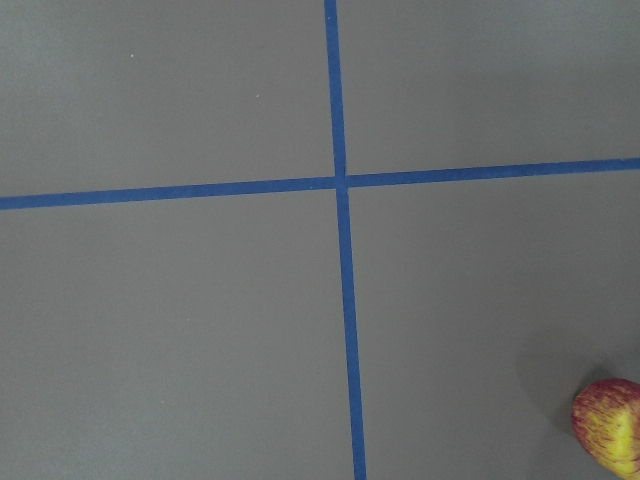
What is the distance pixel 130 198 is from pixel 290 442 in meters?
0.23

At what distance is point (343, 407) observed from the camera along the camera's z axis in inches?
14.80

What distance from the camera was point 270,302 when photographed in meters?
0.37

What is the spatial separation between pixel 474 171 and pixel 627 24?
0.18 metres

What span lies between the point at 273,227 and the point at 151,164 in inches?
4.27

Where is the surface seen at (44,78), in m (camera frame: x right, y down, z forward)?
(-0.217, -0.129, 0.364)

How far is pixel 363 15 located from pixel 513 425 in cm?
35.6

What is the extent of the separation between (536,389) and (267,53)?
0.35 meters

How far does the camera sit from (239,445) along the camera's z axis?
0.37 m

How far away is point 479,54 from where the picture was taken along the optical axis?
1.245 ft

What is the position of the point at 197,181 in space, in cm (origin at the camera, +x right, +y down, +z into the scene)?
(-9.8, -4.9, 37.0)

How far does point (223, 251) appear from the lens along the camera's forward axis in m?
0.37

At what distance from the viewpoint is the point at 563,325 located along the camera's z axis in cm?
38.4

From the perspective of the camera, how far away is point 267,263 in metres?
0.37

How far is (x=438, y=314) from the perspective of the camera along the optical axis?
37.9cm

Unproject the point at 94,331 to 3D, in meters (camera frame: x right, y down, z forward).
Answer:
(-0.179, 0.070, 0.367)

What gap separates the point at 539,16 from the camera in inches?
15.02

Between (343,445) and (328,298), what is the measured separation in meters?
0.12
